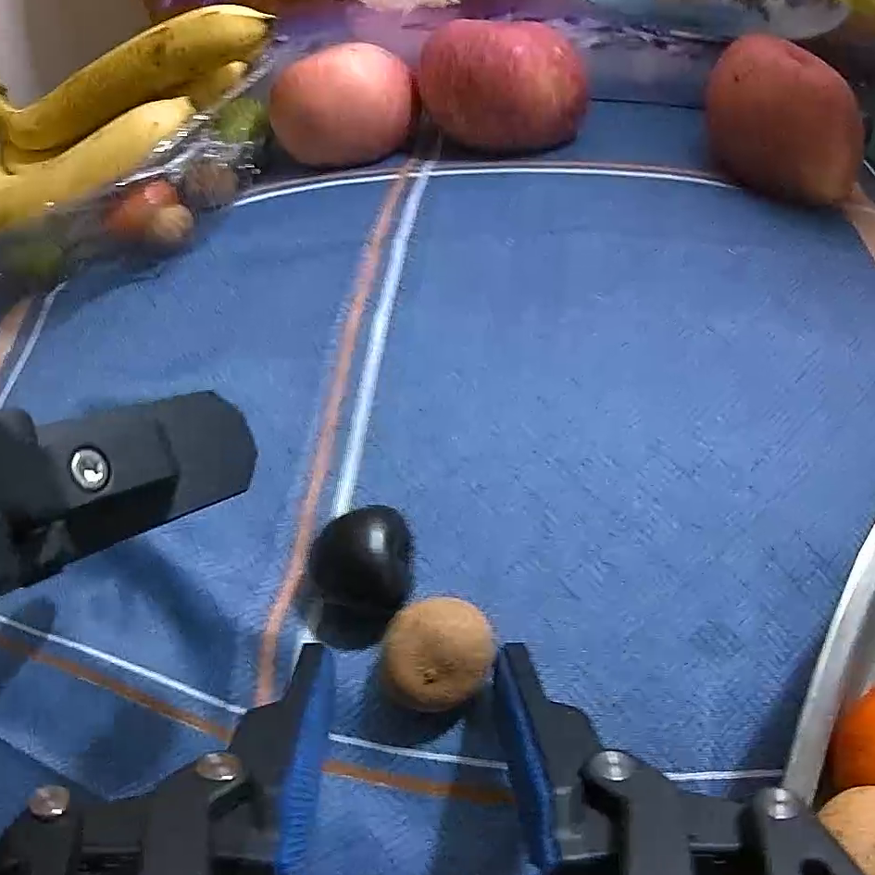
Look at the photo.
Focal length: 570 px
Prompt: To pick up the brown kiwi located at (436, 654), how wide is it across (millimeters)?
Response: 25 mm or so.

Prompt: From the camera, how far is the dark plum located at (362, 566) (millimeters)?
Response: I'd say 132 mm.

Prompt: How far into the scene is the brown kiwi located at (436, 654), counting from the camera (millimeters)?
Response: Somewhere near 119 mm.

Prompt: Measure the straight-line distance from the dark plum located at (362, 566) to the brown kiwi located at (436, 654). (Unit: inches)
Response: They're about 1 in apart.

